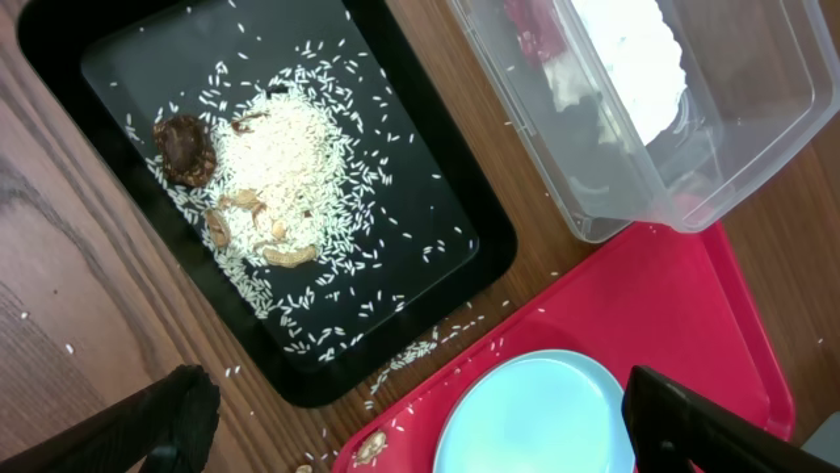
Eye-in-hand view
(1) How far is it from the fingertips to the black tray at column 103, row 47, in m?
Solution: That's about 0.290 m.
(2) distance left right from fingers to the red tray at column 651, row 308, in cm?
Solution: For the red tray at column 651, row 308: 21.1 cm to the right.
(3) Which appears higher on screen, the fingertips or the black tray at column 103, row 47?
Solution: In the picture, the black tray at column 103, row 47 appears higher than the fingertips.
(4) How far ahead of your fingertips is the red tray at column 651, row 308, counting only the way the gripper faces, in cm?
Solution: 24.9 cm along the approach axis.
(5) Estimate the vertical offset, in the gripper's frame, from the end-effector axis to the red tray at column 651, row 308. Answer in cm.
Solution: The TCP, moving up or down in the gripper's frame to center on the red tray at column 651, row 308, needs to go 15.6 cm down.
